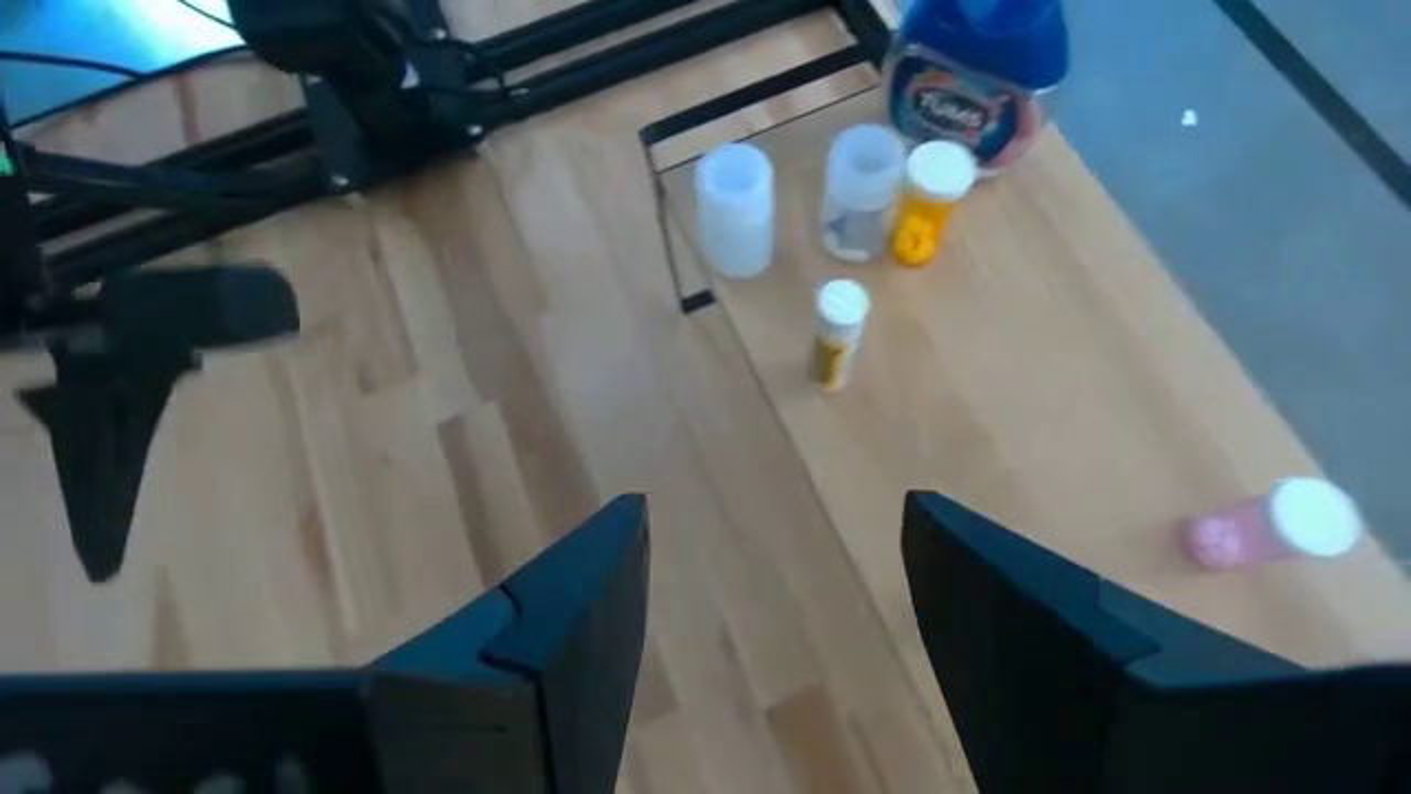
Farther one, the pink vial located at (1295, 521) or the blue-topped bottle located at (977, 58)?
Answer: the blue-topped bottle
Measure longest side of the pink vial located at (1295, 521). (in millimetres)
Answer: 63 millimetres
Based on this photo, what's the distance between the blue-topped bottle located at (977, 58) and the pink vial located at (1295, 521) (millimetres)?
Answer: 205 millimetres
